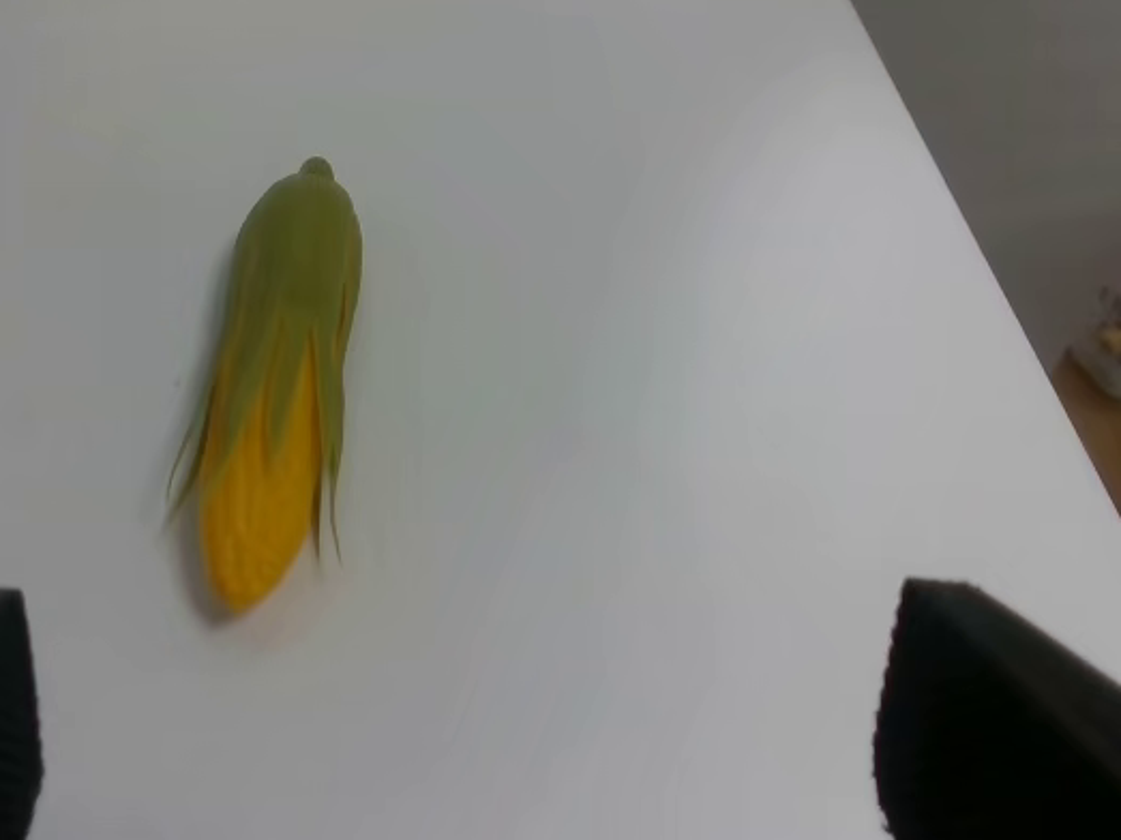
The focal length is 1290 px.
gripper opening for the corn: 0.048 metres
